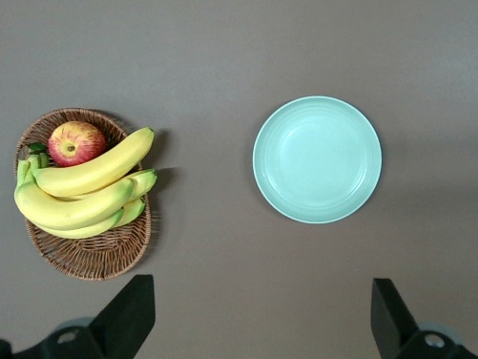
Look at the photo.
sideways and up-down gripper shift to the plate located at (317, 154) - right by 0.057 m; up by 0.032 m
